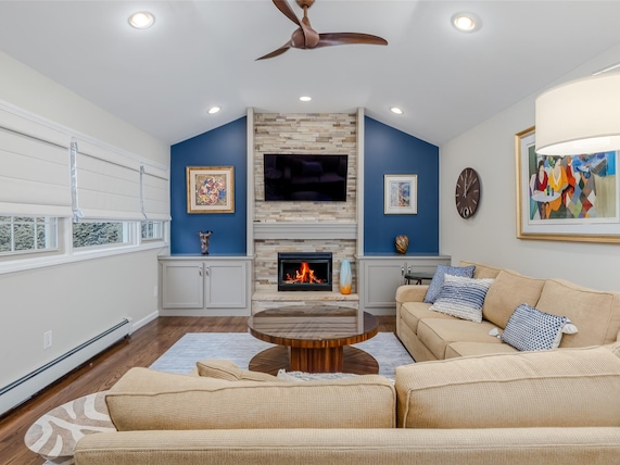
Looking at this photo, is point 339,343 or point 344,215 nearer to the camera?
point 339,343

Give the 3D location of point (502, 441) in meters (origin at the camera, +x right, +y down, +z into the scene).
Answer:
(0.44, 0.48, 0.82)

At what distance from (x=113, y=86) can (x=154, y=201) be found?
1.68 m

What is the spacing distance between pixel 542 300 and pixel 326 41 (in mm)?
2336

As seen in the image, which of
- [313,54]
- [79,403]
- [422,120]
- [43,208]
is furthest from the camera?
[422,120]

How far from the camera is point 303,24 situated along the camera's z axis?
2362mm

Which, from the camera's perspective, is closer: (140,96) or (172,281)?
(140,96)

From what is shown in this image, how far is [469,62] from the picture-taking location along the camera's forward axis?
2.98 m

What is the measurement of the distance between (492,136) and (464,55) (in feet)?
3.70

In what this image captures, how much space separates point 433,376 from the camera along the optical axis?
36.4 inches

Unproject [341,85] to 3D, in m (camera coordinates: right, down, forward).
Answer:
(0.36, -1.69, 4.11)

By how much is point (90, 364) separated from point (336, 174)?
3.62 m

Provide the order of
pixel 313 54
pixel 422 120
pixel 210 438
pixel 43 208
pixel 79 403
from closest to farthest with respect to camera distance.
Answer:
pixel 210 438 < pixel 79 403 < pixel 43 208 < pixel 313 54 < pixel 422 120

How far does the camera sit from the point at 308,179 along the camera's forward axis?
16.8 feet

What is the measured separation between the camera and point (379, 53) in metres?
3.31

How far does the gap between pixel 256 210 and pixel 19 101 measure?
120 inches

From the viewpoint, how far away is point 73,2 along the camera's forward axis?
7.39 ft

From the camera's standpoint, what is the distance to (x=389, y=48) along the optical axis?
317cm

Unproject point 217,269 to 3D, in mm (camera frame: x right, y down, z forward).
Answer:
(-1232, 501, 4791)

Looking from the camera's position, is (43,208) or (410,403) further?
(43,208)

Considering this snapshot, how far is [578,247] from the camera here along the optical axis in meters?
2.58

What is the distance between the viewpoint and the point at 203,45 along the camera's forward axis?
309 cm

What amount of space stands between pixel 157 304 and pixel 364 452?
4524mm
